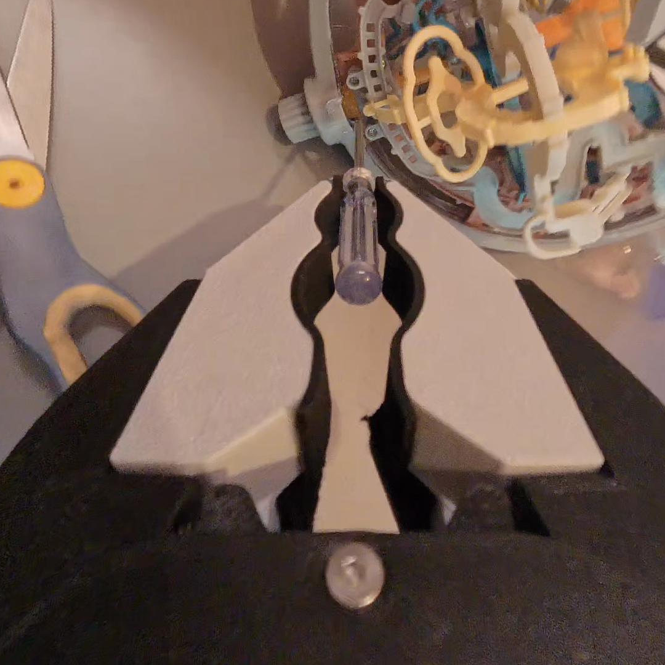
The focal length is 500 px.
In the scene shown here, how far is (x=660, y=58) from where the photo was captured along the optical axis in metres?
0.185

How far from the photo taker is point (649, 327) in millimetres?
288

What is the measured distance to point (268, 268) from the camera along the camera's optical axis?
0.097 m

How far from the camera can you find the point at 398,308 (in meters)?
0.111

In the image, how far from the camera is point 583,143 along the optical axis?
0.175 m

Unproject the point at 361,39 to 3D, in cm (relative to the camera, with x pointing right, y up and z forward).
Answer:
(1.1, 10.8, 16.3)

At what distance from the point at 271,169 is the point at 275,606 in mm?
186

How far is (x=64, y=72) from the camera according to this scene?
0.181 meters

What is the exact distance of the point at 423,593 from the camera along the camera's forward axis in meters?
0.054

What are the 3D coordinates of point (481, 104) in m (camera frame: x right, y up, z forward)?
(0.046, 0.070, 0.138)

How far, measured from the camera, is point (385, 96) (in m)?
0.171

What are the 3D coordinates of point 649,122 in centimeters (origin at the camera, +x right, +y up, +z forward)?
(14.1, 9.3, 19.6)

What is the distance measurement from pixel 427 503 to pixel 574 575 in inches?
6.99

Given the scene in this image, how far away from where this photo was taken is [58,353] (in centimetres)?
16.7
